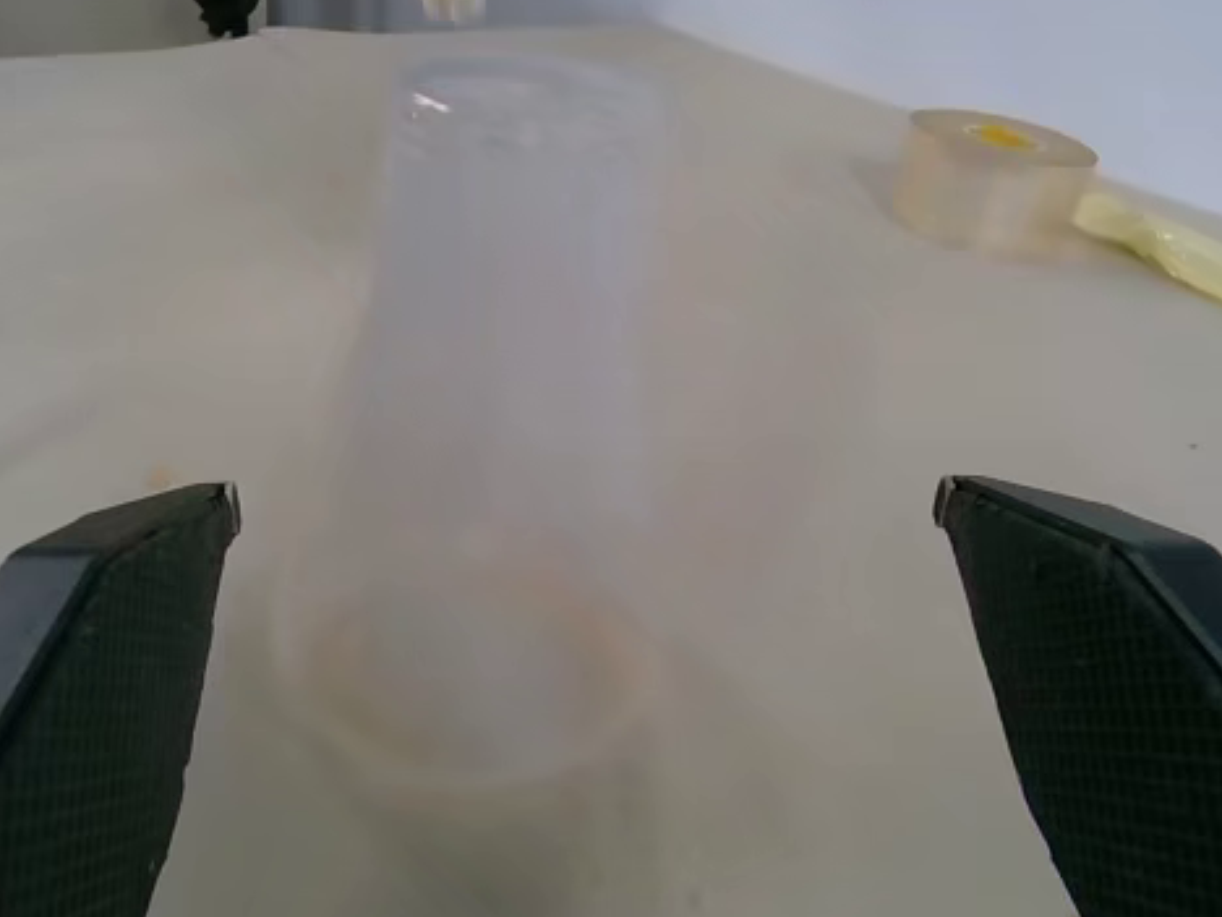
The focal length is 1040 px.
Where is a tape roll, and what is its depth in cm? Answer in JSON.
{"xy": [985, 184], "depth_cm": 50.7}
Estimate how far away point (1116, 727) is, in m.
0.073
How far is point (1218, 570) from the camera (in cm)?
7.3
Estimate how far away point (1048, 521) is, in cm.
8.4
